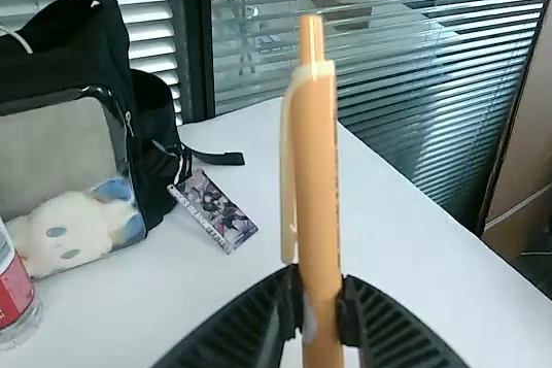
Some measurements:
What is the depth value of the red-labelled bottle?
A. 38 centimetres
B. 62 centimetres
A
What's the overall length of the card?
A. 39 centimetres
B. 10 centimetres
C. 15 centimetres
D. 25 centimetres
B
Determine whether the pen or the card is closer to the camera.
A. the pen
B. the card
A
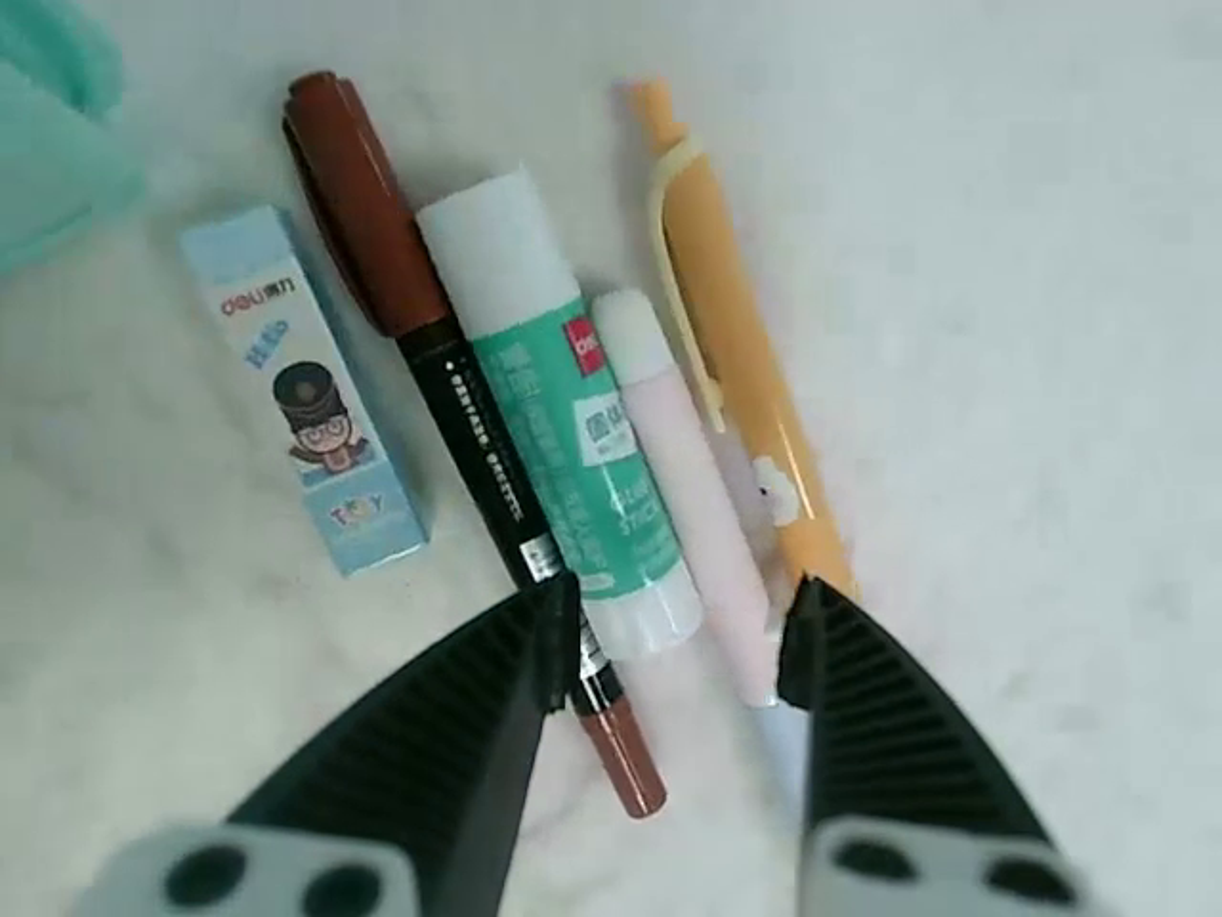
What is the depth value of the green-and-white glue stick?
A. 14 centimetres
B. 27 centimetres
A
What's the overall length of the green-and-white glue stick?
A. 9 centimetres
B. 19 centimetres
A
